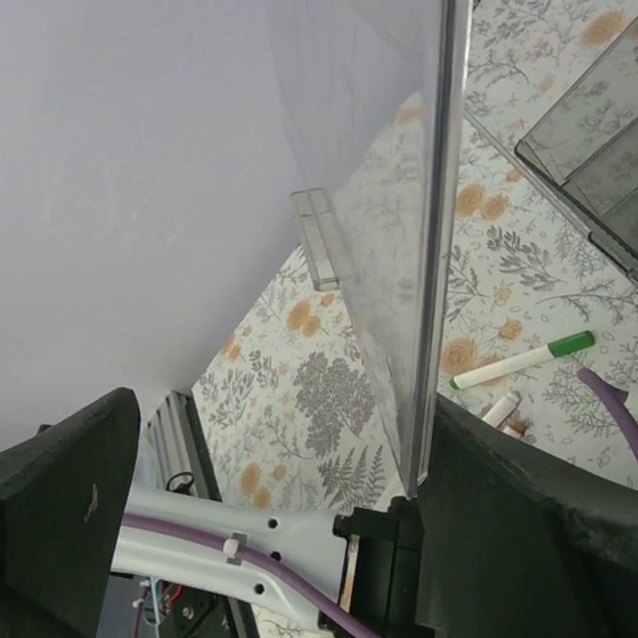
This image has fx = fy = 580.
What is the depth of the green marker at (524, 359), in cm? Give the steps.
True span ≈ 12.1 cm
Opposite edges: (451, 384), (593, 337)
Span in pixels = sqrt((593 - 451)^2 + (384 - 337)^2) = 150 px
Distance from the camera = focal length * true span / span in pixels = 580 * 12.1 / 150 = 46.8 cm
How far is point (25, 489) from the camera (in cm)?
8.2
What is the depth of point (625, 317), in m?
0.421
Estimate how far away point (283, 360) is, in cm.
74.9
